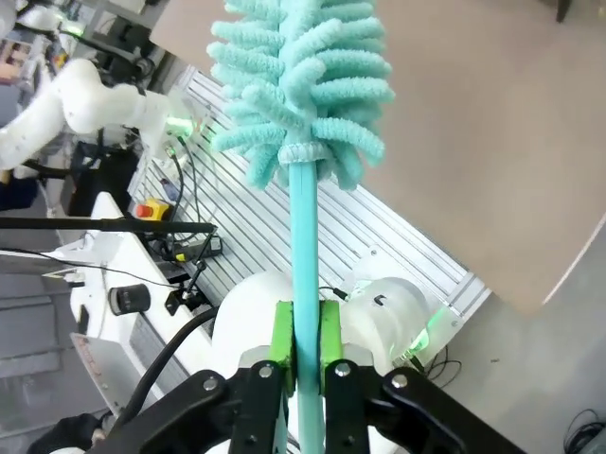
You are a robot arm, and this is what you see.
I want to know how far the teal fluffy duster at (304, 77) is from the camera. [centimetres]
Its depth is about 10.4 centimetres.

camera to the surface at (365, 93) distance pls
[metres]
The camera is 0.111 metres from the surface at (365, 93).

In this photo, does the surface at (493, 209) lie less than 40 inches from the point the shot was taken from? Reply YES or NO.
YES

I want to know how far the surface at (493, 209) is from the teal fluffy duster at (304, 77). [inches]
That's roughly 16.9 inches.

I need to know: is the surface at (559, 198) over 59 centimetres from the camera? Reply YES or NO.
NO

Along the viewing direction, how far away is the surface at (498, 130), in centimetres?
The surface at (498, 130) sits about 42.9 centimetres away.

